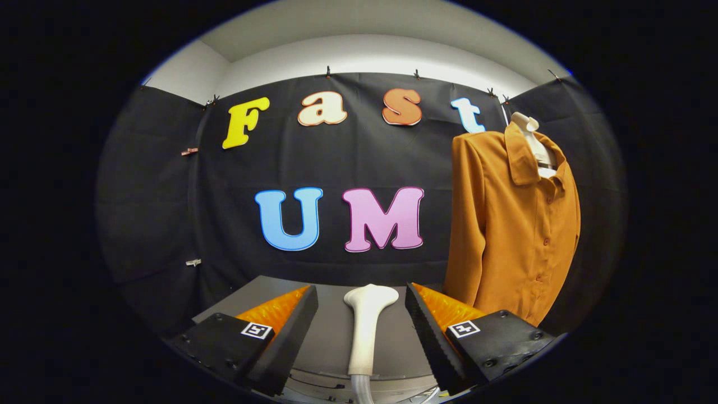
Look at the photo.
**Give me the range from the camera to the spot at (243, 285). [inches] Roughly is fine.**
32in

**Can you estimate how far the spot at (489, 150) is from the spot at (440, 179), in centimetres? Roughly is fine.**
51cm

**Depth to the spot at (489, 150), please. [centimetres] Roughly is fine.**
26cm

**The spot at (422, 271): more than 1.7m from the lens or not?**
no

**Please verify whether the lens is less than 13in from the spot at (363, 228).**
no

